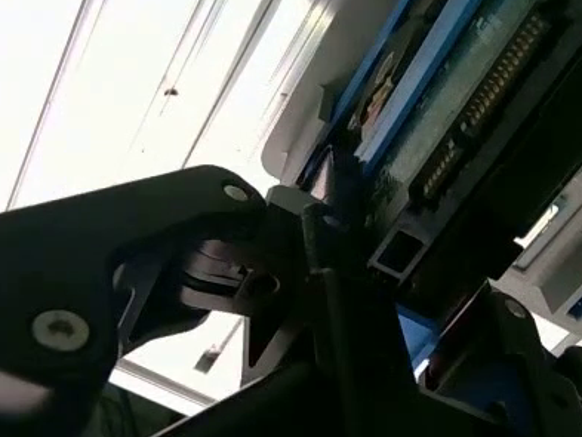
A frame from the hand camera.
is the camera less than 200 mm away from the spot at (428, 375)
yes
please estimate depth for the spot at (391, 104)
[millimeters] A rough figure will do.
approximately 150 mm
Tell me how far into the scene the spot at (345, 114) sits, measured from the camera. [millimeters] A rough figure will do.
approximately 208 mm
Along the optical axis, what's the offset from the spot at (560, 28) to the spot at (405, 302)? [millimeters] A rough figure will do.
approximately 21 mm
How far is the spot at (181, 292) from me, looking through this camera? [millimeters] A rough figure will do.
approximately 111 mm
depth of the spot at (485, 61)
[millimeters] A rough figure will do.
approximately 106 mm
How far from the spot at (391, 104) is the spot at (345, 114)? [millimeters] A rough figure will do.
approximately 59 mm
